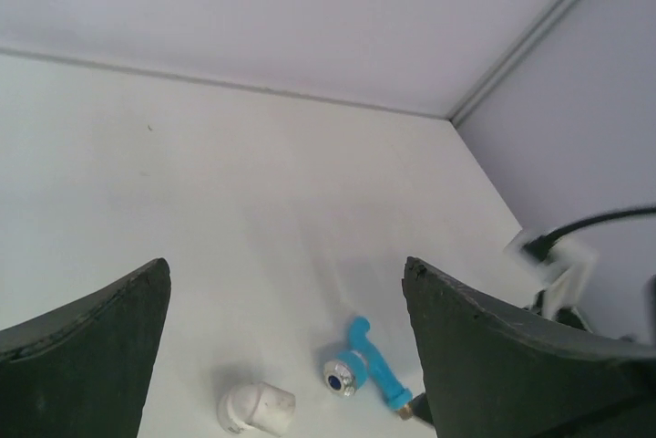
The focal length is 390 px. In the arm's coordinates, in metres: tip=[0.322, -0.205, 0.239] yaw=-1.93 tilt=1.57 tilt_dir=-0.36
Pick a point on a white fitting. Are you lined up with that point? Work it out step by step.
White fitting: at (258, 405)
Going straight down, the gripper lands at: (170, 411)
Offset right in the image: about 0.057 m
Offset up in the image: about -0.001 m
Image right, in the arm's axes = (cos(yaw), sin(yaw)) = (cos(-1.93), sin(-1.93)) = (-0.352, -0.936)
Image up, in the arm's axes = (-sin(yaw), cos(yaw)) = (0.936, -0.352)
Move = offset right * image right + offset up * image up = 0.057 * (-0.352, -0.936) + (-0.001) * (0.936, -0.352) = (-0.021, -0.053) m
Goal = tip + move = (0.322, -0.205) + (-0.021, -0.053) = (0.301, -0.258) m
Length of the move = sqrt((-0.021)^2 + (-0.053)^2) = 0.057 m
Lined up (within 0.02 m)? 0.057 >= 0.02, so no
